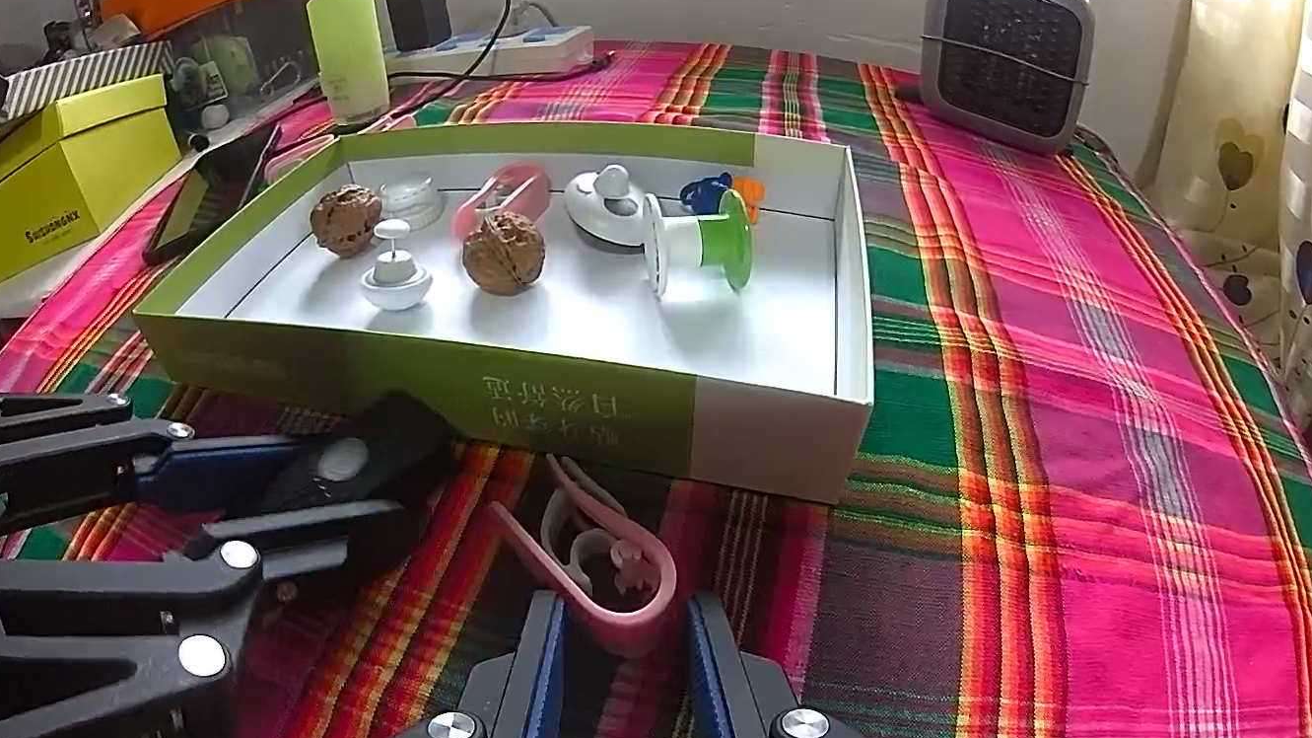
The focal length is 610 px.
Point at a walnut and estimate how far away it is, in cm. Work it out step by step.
Location: (501, 253)
Endpoints: (473, 280), (537, 229)
Size in the image = sqrt((537 - 473)**2 + (280 - 229)**2) = 82 px
Physical size ~ 2.7 cm
Depth = focal length * physical size / size in the image = 610 * 2.7 / 82 = 20.1 cm
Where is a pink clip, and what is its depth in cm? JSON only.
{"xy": [643, 560], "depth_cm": 12.8}
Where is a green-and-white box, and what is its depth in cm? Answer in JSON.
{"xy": [752, 387], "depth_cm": 12.1}
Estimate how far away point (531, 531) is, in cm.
14.5
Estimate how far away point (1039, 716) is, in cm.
10.4
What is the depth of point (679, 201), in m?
0.24
